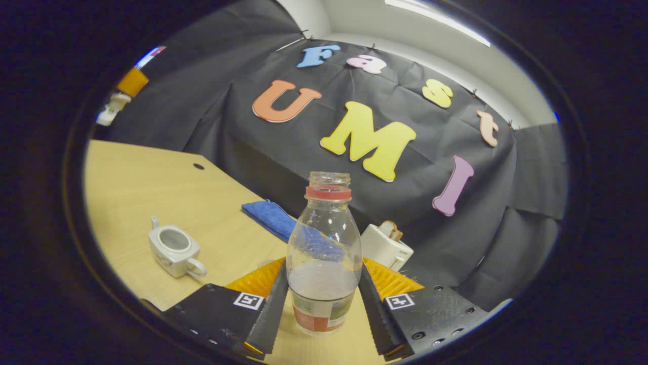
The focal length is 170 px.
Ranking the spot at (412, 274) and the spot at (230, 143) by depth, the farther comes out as the spot at (230, 143).
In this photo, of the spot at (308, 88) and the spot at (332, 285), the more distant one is the spot at (308, 88).
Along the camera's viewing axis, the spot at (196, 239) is 22.4 cm out.
